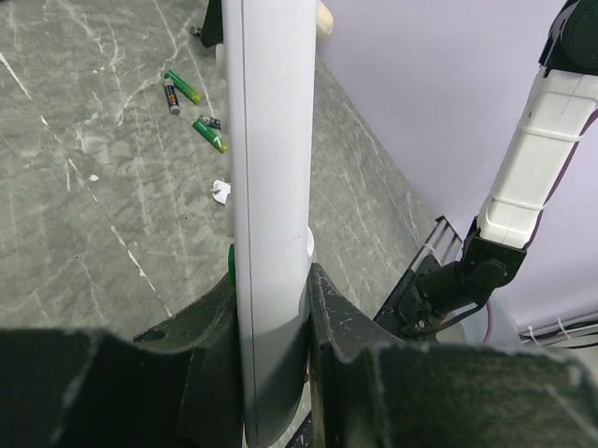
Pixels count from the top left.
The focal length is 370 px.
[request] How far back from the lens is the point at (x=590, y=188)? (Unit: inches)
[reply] 25.0 in.
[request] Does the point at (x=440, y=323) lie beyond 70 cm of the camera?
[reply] No.
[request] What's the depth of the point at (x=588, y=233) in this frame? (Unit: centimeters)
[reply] 65.6 cm.
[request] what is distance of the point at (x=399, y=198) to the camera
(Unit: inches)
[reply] 26.4 in.
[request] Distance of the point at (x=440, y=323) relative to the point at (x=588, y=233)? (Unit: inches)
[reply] 15.0 in.
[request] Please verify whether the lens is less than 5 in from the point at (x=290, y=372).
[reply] Yes.
